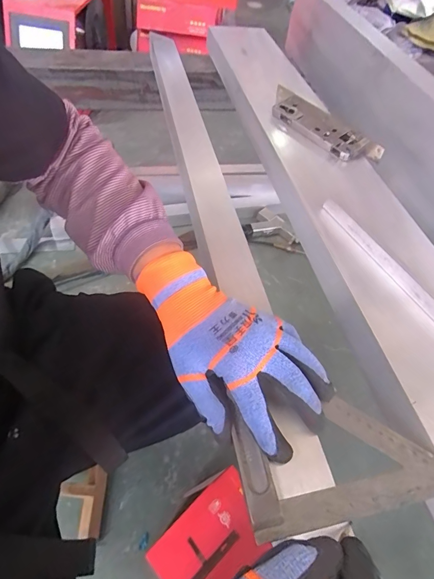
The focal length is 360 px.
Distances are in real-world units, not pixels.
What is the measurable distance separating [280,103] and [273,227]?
0.605 metres

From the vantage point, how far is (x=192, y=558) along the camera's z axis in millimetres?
582

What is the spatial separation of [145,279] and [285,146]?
412 mm

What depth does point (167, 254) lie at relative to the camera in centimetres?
32.7

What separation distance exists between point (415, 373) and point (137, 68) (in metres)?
0.879

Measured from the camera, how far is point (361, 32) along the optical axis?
681 millimetres

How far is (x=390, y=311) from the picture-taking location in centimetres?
39.3

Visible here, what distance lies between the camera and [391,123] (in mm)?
600

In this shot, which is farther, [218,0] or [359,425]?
[218,0]

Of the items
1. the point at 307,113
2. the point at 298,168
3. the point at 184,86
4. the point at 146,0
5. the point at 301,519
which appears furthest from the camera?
the point at 146,0

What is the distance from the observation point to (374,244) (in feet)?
1.425

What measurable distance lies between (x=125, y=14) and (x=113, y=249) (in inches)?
78.99

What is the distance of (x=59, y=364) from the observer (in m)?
0.397

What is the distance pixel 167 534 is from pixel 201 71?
1009 millimetres

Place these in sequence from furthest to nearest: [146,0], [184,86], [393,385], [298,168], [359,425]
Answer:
[146,0]
[184,86]
[298,168]
[393,385]
[359,425]

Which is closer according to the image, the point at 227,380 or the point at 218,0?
the point at 227,380

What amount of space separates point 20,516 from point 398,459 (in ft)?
1.088

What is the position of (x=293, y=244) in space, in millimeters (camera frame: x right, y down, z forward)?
(257, -151, 1188)

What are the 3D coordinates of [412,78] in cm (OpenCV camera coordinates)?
(30.3, -32.6, 55.0)

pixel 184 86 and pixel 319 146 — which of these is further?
pixel 184 86

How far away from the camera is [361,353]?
396mm

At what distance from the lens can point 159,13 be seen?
1.650 metres

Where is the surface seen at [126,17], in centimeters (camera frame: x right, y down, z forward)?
(-45.6, -136.7, 178.9)
